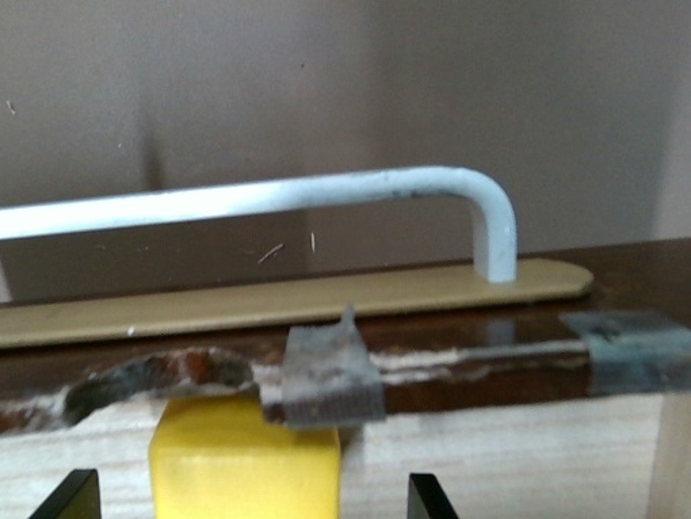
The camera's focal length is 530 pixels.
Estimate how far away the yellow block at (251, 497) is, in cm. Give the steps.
Actual size ≈ 4.9 cm
Endpoints: (153, 497), (338, 497)
Size in the image = 338 - 153 = 185 px
Distance = focal length × actual size / size in the image = 530 × 4.9 / 185 = 14.0 cm
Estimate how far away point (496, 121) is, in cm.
26.2
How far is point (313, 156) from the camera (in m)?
0.27
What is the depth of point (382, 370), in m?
0.11
